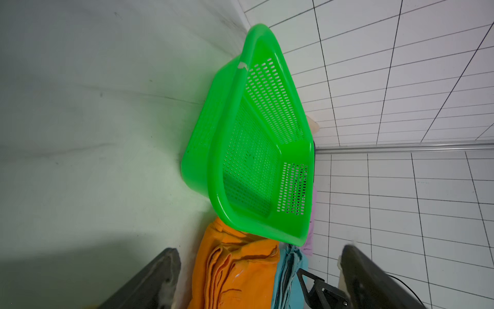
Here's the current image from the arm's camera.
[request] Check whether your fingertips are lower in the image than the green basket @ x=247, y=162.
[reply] yes
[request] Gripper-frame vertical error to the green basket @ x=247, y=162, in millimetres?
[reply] 102 mm down
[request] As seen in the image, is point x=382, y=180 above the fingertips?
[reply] yes
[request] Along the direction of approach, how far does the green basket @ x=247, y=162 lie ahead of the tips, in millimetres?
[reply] 273 mm
